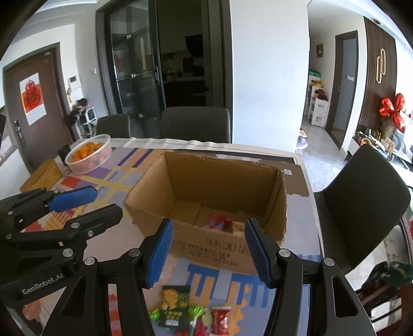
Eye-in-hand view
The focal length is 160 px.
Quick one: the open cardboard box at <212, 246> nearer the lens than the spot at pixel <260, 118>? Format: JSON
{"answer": true}
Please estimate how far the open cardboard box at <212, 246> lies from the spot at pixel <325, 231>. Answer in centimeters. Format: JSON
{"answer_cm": 59.6}
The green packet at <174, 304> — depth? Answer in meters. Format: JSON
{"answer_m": 0.196}
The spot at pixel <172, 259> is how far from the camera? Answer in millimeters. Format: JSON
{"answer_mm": 283}
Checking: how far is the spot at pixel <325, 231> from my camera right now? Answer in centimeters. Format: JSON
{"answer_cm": 49.9}
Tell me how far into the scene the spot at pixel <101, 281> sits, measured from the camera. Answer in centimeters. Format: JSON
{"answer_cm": 5.3}
